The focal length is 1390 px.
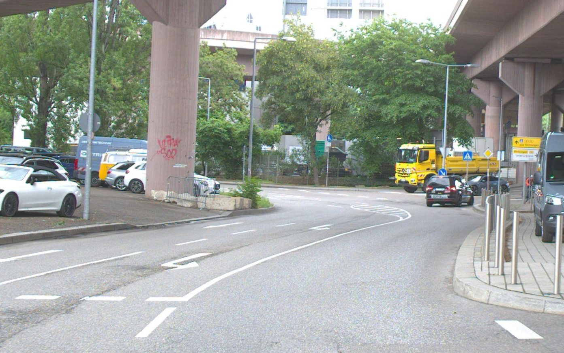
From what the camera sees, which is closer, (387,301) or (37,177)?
(387,301)

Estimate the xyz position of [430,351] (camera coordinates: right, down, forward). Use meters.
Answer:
(1.32, 1.54, 12.34)

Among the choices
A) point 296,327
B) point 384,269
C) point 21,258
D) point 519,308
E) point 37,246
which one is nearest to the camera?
point 296,327

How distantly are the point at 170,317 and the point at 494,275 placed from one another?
19.2 feet

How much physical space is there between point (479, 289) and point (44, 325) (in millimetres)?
5797

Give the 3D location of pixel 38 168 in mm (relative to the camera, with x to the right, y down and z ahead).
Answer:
(-6786, -203, 39002)

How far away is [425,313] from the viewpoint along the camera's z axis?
15712 millimetres

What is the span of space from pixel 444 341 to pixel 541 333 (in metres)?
1.19

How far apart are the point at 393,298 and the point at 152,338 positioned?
5234 mm

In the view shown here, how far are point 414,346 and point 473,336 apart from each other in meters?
1.02

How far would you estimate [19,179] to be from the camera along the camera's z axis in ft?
126

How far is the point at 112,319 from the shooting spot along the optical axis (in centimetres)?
1489

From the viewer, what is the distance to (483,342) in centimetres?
1309

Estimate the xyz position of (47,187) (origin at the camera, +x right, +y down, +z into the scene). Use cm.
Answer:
(-650, 30, 3873)

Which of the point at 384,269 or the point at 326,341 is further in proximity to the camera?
the point at 384,269

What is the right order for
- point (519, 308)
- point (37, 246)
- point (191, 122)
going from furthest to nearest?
point (191, 122), point (37, 246), point (519, 308)

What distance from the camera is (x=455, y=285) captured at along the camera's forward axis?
64.4 ft

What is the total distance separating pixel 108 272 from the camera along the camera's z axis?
21.9 m

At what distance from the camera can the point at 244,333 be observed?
1376cm

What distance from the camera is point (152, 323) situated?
14.4 m

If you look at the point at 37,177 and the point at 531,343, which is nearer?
the point at 531,343

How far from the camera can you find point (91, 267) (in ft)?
75.9

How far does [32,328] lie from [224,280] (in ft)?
22.1
